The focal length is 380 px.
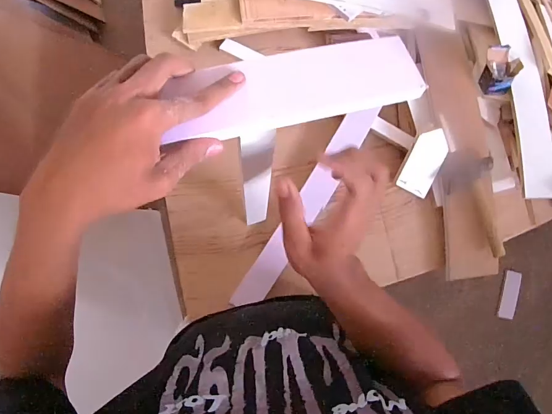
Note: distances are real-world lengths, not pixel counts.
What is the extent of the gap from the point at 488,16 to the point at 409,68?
71.9cm

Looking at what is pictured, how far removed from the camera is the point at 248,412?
0.330 meters

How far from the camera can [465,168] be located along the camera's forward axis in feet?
2.430

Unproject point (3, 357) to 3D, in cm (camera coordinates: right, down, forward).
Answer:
(-25.6, 15.6, 27.7)

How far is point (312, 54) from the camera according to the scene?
1.067 feet

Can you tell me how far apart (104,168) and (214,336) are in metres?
0.338

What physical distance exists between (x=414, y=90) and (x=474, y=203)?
0.502 metres

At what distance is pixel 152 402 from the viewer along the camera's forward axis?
36.4cm

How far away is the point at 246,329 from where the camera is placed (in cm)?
50.3

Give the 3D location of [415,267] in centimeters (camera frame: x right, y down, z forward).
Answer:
(30.6, 13.6, 78.5)

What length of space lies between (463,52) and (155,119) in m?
0.831

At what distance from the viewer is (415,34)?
2.685 feet

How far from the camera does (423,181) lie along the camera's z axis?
2.465 feet

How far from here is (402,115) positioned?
829 millimetres

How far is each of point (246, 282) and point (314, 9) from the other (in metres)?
0.633

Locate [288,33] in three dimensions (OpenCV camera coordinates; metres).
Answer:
(0.036, -0.410, 0.836)

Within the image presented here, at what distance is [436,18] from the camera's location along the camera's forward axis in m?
0.779
